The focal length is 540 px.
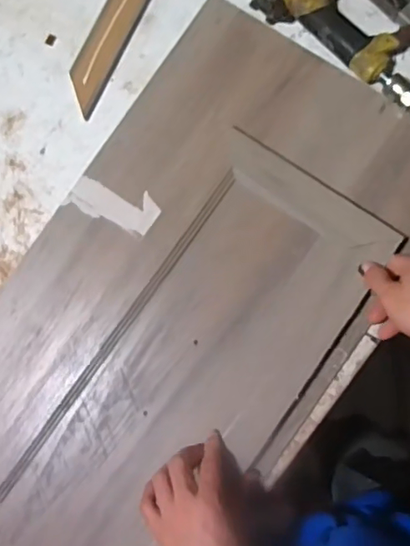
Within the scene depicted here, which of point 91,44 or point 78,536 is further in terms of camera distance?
point 91,44

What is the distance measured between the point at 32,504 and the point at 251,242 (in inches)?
14.91

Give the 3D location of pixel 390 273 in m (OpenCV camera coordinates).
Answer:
(0.189, 0.001, 0.553)

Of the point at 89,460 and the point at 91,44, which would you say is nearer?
the point at 89,460

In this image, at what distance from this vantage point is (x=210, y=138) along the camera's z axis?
0.626 meters

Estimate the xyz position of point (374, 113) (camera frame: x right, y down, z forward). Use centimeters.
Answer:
(19.2, -18.1, 62.2)

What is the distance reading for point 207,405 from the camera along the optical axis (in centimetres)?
58.1

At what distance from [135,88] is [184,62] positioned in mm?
66

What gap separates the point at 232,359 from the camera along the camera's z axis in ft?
1.926

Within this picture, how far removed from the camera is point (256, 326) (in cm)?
58.9

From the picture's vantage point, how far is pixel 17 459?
585 millimetres

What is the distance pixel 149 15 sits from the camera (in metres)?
0.667

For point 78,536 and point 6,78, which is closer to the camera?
point 78,536

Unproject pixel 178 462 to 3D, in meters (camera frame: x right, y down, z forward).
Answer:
(-0.027, 0.188, 0.525)

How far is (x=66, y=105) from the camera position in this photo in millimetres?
661

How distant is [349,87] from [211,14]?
185mm

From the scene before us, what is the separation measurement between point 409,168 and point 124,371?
0.386m

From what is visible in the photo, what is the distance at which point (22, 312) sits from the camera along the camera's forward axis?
625 mm

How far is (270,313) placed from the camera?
589mm

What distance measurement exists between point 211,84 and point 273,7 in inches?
4.23

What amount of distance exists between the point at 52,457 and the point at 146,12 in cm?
53.7
